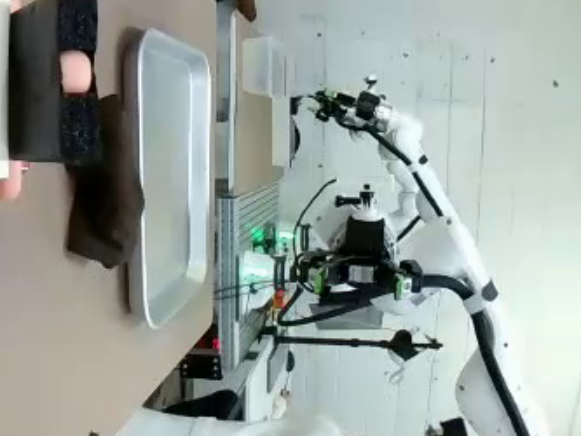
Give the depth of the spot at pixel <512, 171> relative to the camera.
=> ~3.821 m
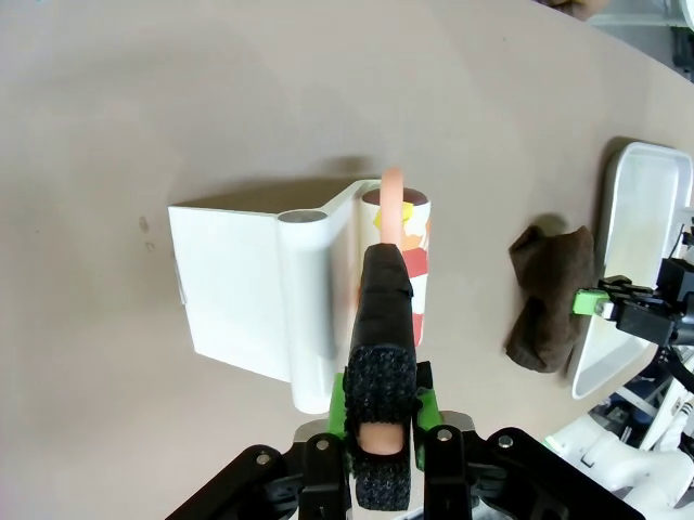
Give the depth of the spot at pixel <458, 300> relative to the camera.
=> ~0.343 m
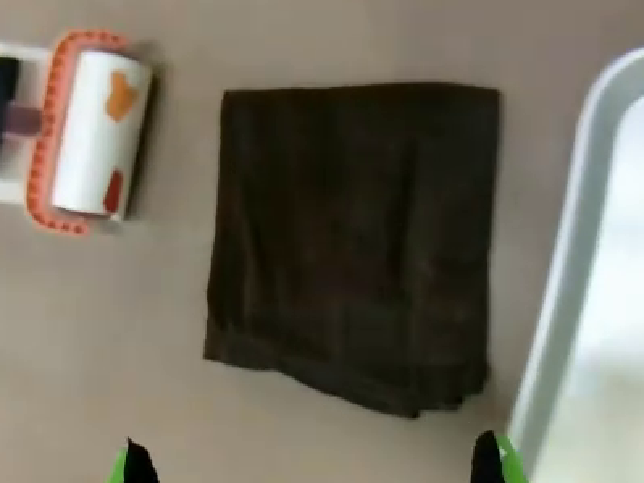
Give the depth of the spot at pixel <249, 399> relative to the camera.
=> ~0.345 m
